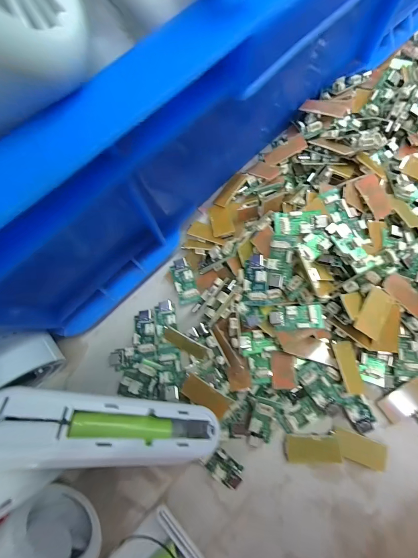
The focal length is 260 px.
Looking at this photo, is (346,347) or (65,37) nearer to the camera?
(65,37)

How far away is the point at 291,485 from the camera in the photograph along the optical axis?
15.3 centimetres

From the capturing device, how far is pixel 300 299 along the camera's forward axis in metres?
0.158

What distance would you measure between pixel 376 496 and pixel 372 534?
0.74 inches

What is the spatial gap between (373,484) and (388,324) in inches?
3.69

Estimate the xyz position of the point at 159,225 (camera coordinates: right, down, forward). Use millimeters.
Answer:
(-32, -35, 164)

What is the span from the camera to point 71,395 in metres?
0.118

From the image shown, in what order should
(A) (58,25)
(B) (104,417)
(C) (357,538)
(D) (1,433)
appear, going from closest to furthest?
(A) (58,25)
(D) (1,433)
(B) (104,417)
(C) (357,538)

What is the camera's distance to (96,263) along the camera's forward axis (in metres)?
0.158

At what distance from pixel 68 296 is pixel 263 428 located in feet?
0.472

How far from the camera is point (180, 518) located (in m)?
0.154

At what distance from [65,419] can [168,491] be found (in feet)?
0.303

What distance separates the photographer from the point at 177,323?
7.06 inches

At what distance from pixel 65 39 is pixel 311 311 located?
0.520 feet

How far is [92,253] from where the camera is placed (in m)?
0.149

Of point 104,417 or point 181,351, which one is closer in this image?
point 104,417

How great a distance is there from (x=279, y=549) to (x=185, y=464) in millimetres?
70

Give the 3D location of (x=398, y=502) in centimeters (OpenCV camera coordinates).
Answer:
(10.9, 12.8, 14.6)

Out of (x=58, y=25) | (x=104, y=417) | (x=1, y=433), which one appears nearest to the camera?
(x=58, y=25)

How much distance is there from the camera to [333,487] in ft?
0.498

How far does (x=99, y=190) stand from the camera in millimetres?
103

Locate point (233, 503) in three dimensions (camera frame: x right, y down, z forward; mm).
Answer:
(14, 132, 150)

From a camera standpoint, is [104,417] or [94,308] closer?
[104,417]
